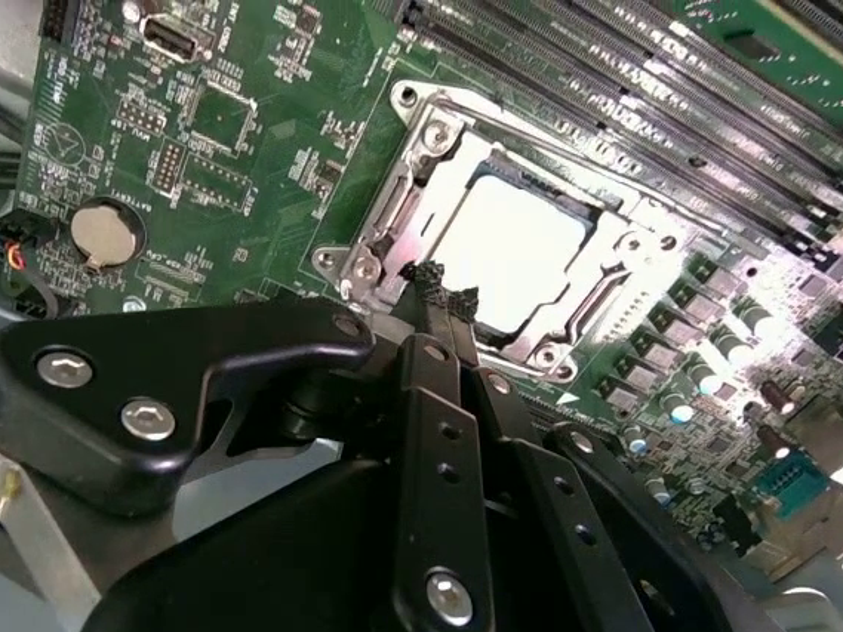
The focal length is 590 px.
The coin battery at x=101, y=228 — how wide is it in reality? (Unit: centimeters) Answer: About 2.3 cm across.
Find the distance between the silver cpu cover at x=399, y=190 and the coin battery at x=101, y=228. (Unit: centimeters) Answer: About 9.3 cm, straight-line.
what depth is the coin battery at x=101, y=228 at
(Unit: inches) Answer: Roughly 7.1 in from the viewpoint.
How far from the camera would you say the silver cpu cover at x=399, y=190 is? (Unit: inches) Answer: Somewhere near 6.8 in.
